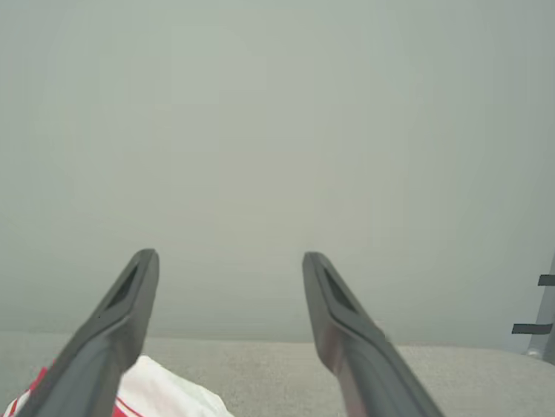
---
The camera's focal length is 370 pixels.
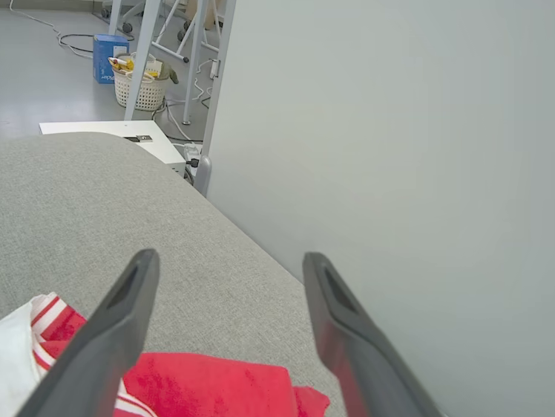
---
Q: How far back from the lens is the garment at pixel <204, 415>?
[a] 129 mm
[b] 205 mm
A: [b]
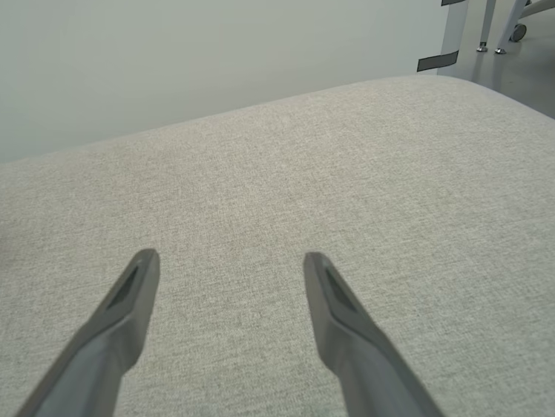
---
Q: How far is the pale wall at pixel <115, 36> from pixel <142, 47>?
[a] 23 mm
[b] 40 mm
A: [b]
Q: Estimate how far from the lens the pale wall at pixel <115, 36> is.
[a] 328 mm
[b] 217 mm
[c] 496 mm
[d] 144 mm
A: [c]
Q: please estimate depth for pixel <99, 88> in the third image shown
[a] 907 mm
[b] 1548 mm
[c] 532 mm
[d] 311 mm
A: [c]
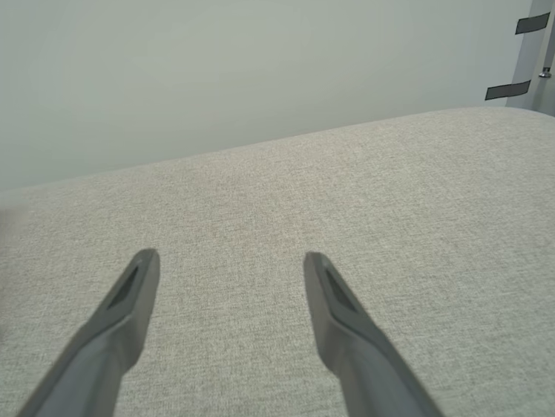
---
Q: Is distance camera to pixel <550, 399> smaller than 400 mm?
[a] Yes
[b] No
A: [a]
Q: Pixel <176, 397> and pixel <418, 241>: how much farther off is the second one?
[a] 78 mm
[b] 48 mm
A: [a]
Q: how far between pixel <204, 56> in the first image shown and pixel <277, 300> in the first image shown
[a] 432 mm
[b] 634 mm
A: [a]
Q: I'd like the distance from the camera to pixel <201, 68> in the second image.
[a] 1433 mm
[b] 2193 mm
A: [b]
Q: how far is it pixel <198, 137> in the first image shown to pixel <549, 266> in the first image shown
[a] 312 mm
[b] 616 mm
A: [b]
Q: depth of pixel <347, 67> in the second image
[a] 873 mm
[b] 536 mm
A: [b]
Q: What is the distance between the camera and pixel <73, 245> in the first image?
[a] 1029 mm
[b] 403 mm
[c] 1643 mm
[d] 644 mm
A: [d]
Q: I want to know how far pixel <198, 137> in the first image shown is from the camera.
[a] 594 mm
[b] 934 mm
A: [a]
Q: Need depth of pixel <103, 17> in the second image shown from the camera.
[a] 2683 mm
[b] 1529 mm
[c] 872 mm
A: [a]
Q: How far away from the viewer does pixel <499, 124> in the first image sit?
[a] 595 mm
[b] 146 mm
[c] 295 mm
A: [a]
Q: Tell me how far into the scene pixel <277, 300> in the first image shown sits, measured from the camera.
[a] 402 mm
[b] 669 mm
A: [b]
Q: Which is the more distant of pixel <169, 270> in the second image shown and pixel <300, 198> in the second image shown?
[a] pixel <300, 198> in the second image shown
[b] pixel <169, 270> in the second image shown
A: [a]
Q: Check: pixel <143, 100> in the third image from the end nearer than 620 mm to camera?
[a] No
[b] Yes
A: [a]
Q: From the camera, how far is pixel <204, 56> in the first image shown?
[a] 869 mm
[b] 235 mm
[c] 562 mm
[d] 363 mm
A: [c]
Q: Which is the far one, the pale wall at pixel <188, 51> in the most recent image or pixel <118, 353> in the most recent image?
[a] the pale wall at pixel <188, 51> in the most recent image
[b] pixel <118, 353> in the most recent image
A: [a]
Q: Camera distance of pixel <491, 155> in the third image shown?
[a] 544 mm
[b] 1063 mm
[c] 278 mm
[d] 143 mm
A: [c]
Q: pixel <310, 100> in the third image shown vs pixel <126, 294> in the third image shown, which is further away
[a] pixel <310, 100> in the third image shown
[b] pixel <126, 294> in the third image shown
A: [a]
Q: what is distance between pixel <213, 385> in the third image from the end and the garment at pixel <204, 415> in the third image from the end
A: 19 mm
